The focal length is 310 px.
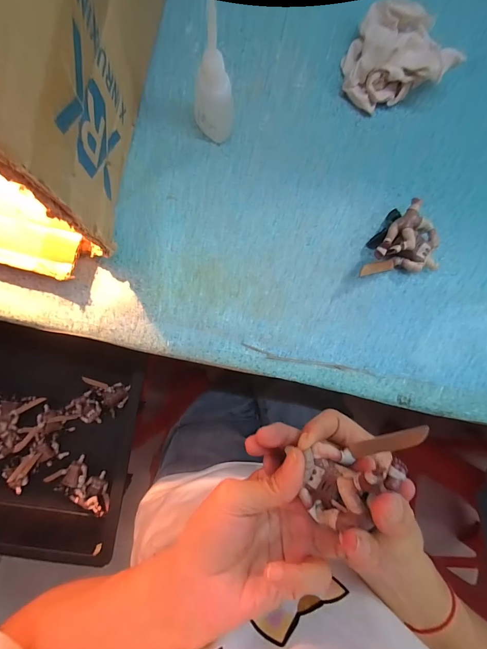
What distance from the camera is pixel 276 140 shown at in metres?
0.27

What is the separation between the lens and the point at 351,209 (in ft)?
0.90

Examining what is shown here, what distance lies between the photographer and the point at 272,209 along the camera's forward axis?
0.27 m

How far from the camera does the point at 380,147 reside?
0.919 ft

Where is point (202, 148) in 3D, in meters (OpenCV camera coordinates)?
(-0.035, -0.148, 0.265)

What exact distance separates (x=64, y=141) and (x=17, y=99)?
3.7 centimetres

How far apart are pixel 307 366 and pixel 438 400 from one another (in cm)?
12.2

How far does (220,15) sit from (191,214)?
0.571ft

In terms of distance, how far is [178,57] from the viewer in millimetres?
265

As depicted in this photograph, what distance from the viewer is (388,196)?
10.95 inches

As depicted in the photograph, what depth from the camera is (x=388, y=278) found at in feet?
0.90

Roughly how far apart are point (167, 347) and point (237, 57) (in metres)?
0.26

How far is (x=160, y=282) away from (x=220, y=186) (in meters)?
0.10

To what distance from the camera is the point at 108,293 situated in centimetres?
25.2

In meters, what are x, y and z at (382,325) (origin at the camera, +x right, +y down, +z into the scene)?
(0.122, 0.001, 0.274)

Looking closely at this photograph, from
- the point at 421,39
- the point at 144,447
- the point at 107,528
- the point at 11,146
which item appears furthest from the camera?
the point at 144,447

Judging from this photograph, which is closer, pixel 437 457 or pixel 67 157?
pixel 67 157

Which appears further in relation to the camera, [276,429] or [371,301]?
[371,301]

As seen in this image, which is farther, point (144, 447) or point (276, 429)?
point (144, 447)

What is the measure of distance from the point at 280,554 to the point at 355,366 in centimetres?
15.3

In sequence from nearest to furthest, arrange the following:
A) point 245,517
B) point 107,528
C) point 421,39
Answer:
point 245,517, point 421,39, point 107,528

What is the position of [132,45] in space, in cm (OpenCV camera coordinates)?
(-7.9, -19.9, 22.4)

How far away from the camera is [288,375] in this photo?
10.39 inches
